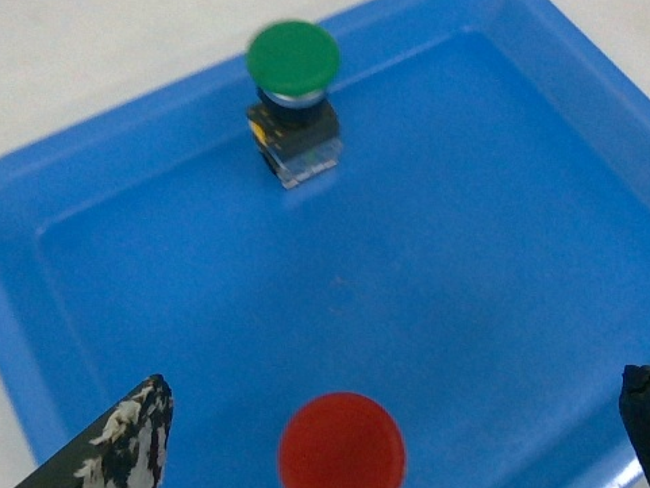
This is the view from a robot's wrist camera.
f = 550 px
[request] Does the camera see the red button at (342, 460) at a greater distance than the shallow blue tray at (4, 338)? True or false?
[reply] false
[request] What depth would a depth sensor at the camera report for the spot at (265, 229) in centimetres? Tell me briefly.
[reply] The depth is 27.1cm.
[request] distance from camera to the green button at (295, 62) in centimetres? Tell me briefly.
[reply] About 22.0cm.
